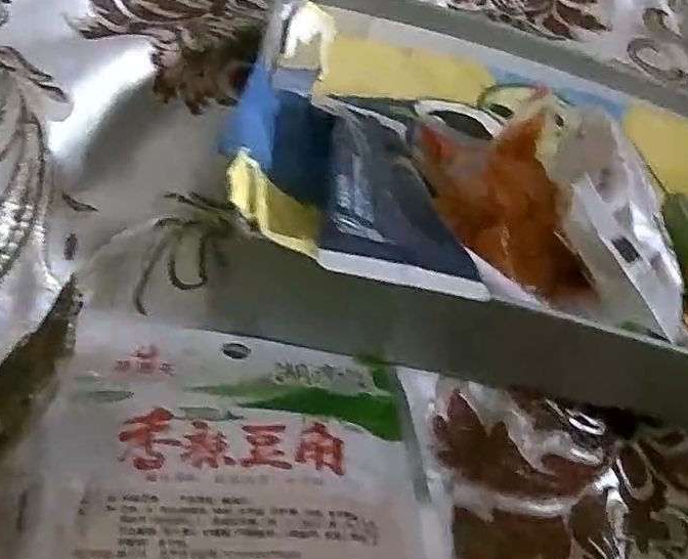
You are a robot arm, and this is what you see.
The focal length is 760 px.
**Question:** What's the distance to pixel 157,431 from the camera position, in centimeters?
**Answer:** 18.5 cm

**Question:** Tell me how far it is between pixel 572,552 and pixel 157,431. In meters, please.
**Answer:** 0.118 m

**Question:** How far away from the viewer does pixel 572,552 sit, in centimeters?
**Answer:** 19.7 cm

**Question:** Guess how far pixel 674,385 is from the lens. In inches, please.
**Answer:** 9.2 in

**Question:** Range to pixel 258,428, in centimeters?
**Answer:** 19.3 cm

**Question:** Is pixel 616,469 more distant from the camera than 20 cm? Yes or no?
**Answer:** yes

